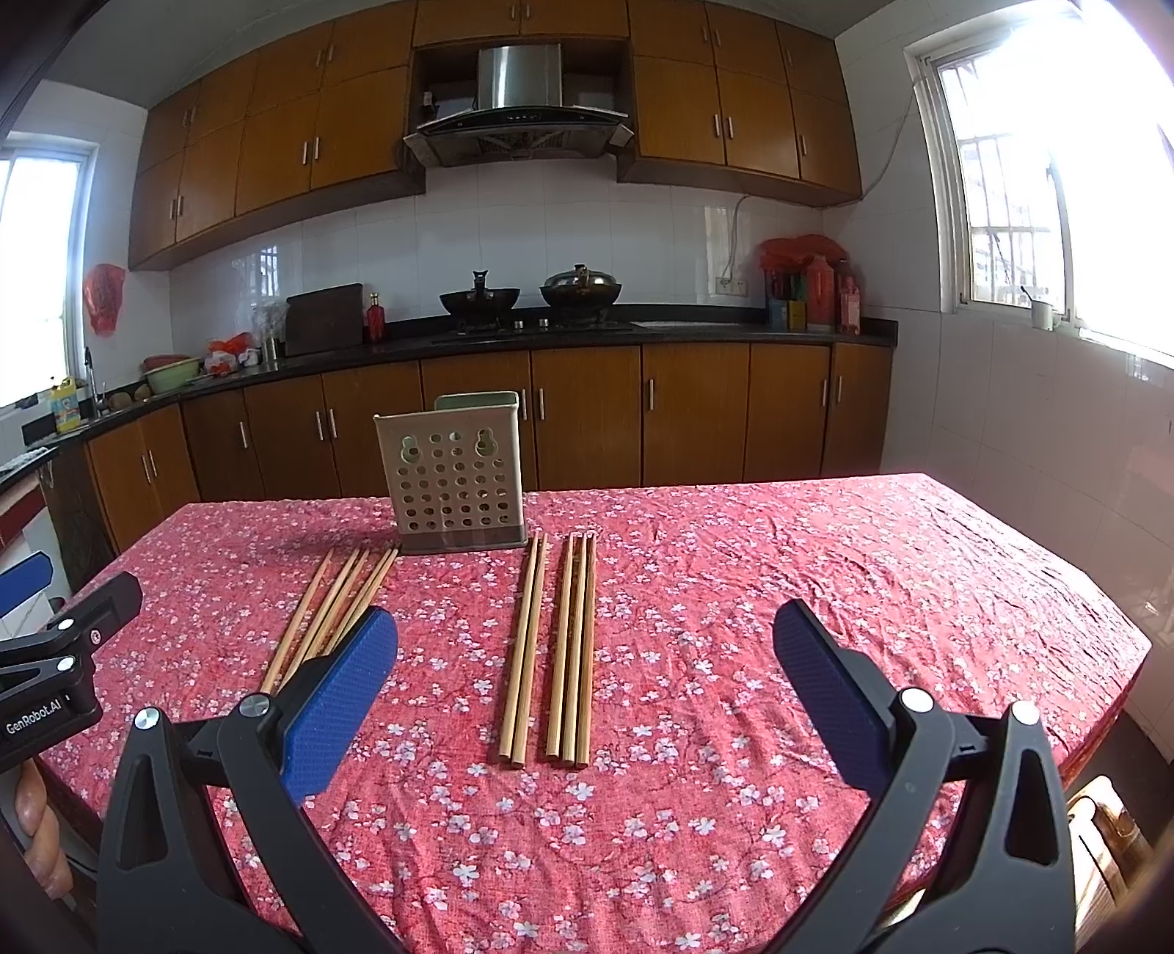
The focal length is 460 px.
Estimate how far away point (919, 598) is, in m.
0.315
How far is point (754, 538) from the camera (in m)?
0.449
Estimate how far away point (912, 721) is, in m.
0.055
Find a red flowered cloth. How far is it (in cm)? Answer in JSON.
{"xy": [711, 809], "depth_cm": 17.9}
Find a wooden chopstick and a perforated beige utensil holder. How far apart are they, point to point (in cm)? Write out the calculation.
Wooden chopstick: at (307, 597), depth ≈ 34.3 cm
Perforated beige utensil holder: at (450, 461), depth ≈ 40.1 cm
Offset across the image ≈ 17.6 cm
Depth offset = 40.1 - 34.3 = 5.8 cm
Distance = √(offset across the image² + depth offset²) = √(17.6² + 5.8²) = 18.5 cm
